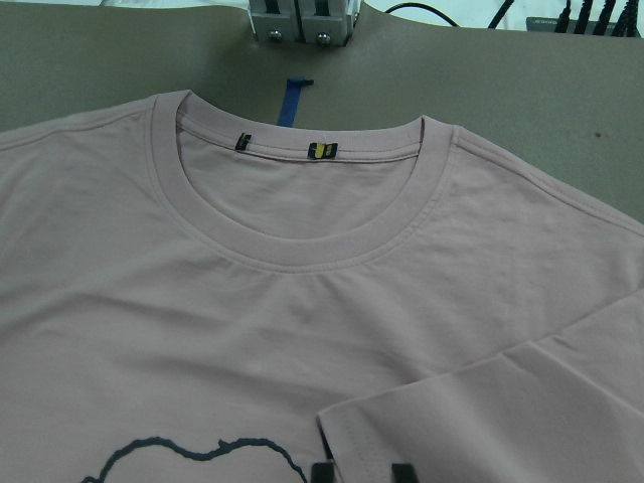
The image puts point (271, 203) at a depth of 11 inches.
Looking at point (511, 232) and point (333, 78), what sits nearer the lens is point (511, 232).
Measured from the camera, point (100, 267) is 10 inches away.
Between point (484, 56) and point (398, 286), the one lying at greater depth is point (484, 56).
The direct distance between point (378, 393) and point (271, 203) works out to 5 inches.
The depth of point (378, 393) is 9 inches.
